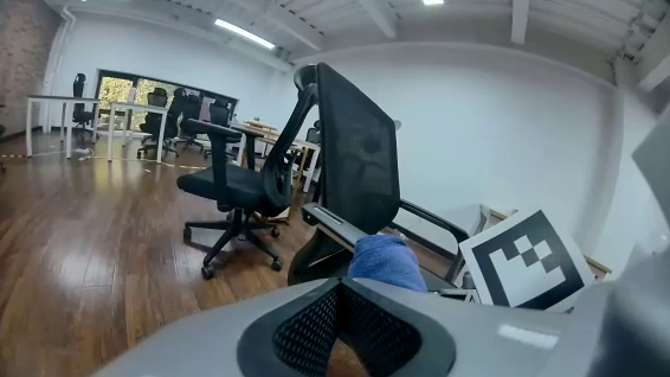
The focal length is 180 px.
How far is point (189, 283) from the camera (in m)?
0.665
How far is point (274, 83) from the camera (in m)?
4.302
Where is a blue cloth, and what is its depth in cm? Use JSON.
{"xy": [384, 257], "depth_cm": 17.9}
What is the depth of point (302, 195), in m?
2.595
